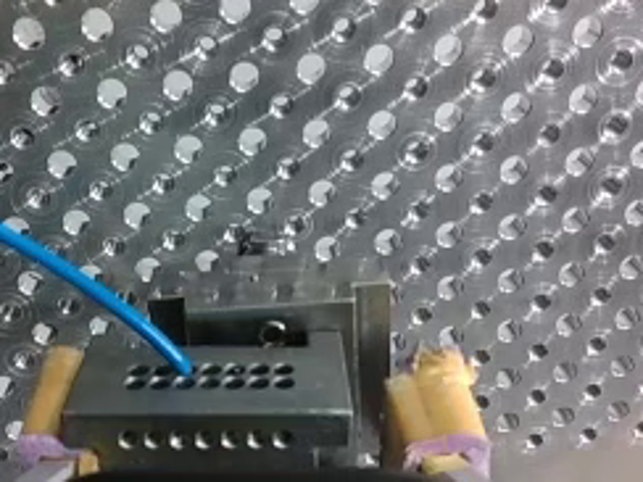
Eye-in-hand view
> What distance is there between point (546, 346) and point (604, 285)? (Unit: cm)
~3.1 centimeters
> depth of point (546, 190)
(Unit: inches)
~11.0 inches
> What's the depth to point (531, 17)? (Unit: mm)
~253 millimeters
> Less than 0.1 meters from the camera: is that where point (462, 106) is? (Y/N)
N
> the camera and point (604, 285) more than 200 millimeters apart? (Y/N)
Y
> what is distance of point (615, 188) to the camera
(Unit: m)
~0.282 meters
